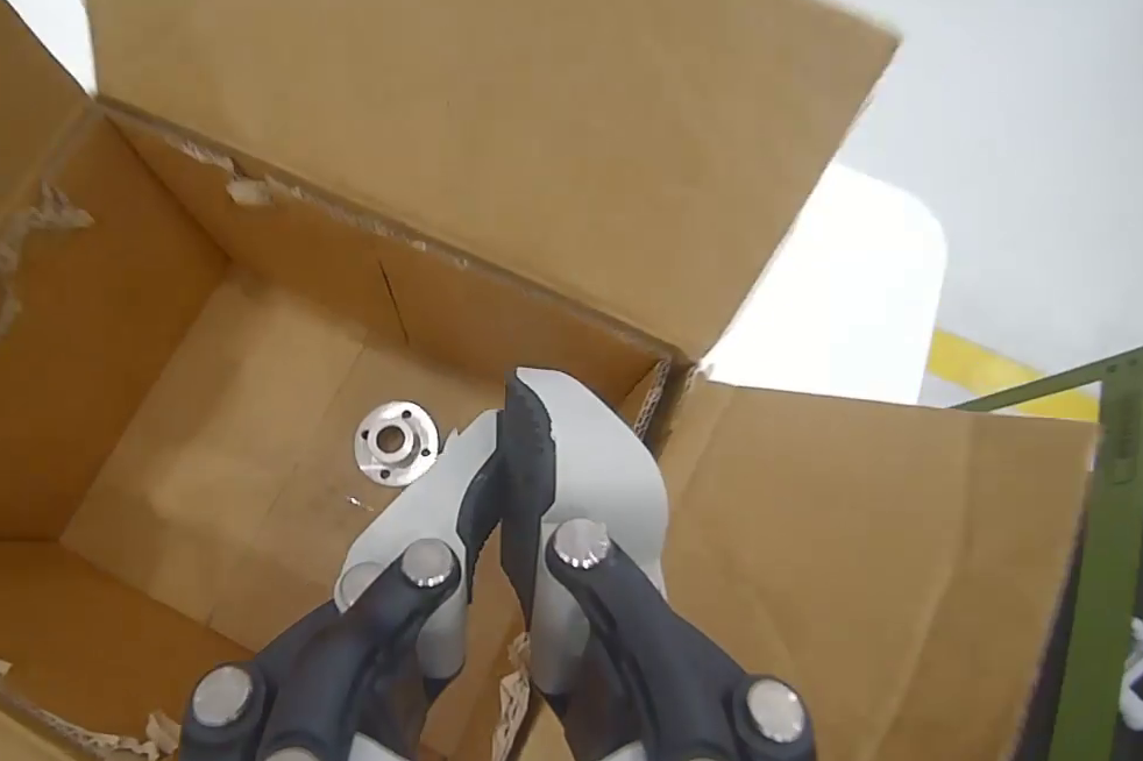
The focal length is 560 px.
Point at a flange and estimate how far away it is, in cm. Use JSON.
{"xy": [392, 441], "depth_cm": 37.7}
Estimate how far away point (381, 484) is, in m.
0.37
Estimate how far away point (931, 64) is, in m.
1.23
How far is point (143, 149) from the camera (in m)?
0.28
